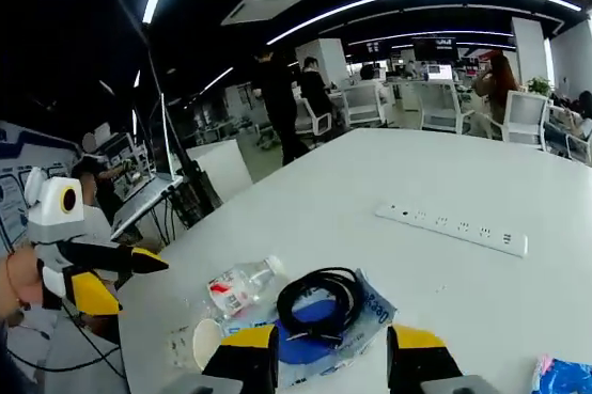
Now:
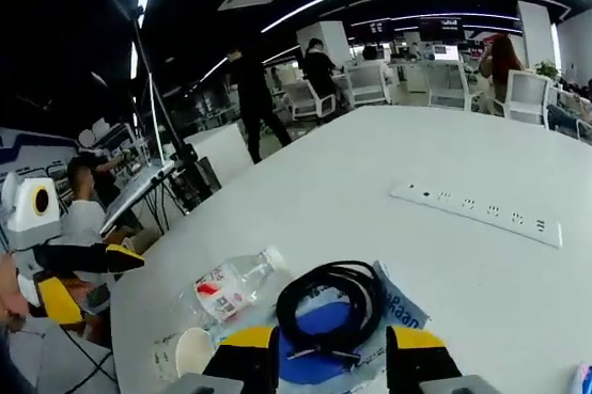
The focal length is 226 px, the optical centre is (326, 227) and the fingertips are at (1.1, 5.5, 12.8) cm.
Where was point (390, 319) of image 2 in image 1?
[367, 312]
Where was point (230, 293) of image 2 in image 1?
[238, 292]
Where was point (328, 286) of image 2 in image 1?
[319, 288]
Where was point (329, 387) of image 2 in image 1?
[319, 365]
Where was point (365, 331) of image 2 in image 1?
[348, 322]
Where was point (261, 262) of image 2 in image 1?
[264, 268]
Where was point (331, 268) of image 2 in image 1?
[322, 273]
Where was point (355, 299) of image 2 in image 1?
[340, 297]
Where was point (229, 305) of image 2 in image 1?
[237, 302]
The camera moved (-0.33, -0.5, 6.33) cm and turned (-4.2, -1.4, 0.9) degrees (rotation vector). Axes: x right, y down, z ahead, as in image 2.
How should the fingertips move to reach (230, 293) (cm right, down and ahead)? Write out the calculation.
Match in image 1: (238, 292)
Lens distortion: too large to triangulate
Depth by eye: about 23.5 cm
Right of the camera: about -11.1 cm
Down from the camera: about 7.6 cm
Offset = (right, down, depth) - fingertips = (-11.1, 7.6, 23.5) - (1.1, 5.5, 12.8) = (-12.2, 2.1, 10.7) cm
Between the fingers? no
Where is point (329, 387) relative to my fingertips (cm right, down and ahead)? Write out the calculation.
Match in image 1: (319, 365)
Lens distortion: too large to triangulate
Depth by eye: about 16.3 cm
Right of the camera: about 0.2 cm
Down from the camera: about 14.1 cm
Offset = (right, down, depth) - fingertips = (0.2, 14.1, 16.3) - (1.1, 5.5, 12.8) = (-0.9, 8.6, 3.5) cm
Between the fingers? no
